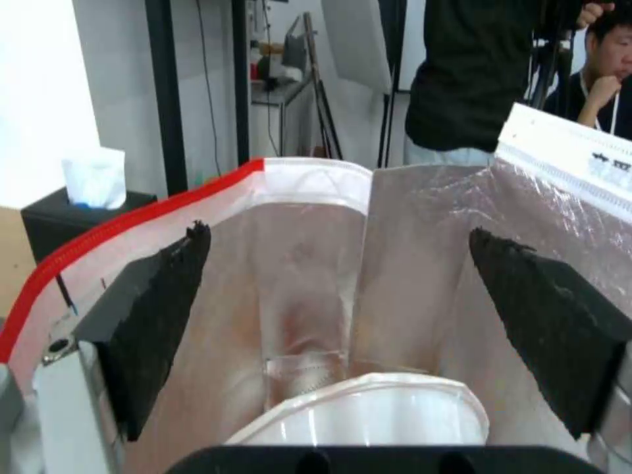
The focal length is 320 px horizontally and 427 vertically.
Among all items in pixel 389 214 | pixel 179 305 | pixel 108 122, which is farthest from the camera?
pixel 108 122

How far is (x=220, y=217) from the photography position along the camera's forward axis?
0.787 feet

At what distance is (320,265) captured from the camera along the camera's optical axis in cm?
29.4

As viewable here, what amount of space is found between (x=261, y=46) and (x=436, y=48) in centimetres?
146.7

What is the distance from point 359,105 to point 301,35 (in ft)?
2.159

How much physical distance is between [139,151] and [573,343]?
0.942 m

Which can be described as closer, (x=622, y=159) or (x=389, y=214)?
(x=622, y=159)

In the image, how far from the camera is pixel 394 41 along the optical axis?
1549mm

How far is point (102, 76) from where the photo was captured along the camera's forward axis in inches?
27.45

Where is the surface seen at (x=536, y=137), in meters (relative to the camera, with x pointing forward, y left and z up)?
(0.227, -0.159, 0.054)

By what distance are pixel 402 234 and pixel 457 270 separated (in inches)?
2.57

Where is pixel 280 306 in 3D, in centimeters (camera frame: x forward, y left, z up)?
(30.7, 3.4, -4.9)

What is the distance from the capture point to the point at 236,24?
3.891ft

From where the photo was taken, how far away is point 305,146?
2516 millimetres

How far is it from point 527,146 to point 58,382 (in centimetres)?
27.5

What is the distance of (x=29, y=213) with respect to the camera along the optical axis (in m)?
0.595

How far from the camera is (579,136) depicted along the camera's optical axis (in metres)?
0.208

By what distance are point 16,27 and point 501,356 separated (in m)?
0.942

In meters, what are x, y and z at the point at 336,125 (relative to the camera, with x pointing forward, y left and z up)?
(2.833, -0.179, 0.754)

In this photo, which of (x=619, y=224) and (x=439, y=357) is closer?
(x=619, y=224)

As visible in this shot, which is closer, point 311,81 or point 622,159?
point 622,159

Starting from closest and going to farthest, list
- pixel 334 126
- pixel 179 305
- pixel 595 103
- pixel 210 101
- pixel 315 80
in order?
pixel 179 305 → pixel 210 101 → pixel 595 103 → pixel 315 80 → pixel 334 126

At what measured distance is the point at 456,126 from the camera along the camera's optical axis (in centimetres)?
89.8
